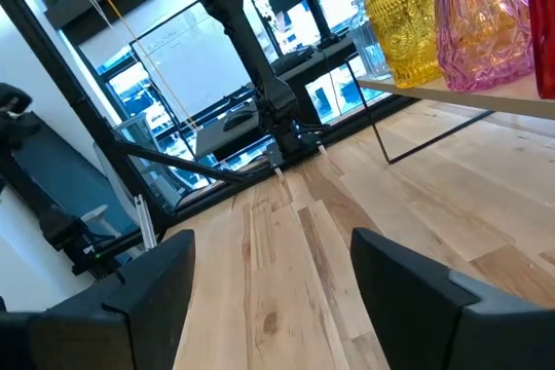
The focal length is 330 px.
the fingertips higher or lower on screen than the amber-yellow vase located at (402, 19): lower
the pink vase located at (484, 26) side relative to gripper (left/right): right
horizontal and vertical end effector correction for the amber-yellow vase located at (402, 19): right 0.138m, then up 0.093m
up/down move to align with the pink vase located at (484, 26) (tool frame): up 0.078m
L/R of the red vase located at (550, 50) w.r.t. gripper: right
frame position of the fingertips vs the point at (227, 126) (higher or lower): lower
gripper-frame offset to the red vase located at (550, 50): right 0.147m, then up 0.061m, then forward 0.089m
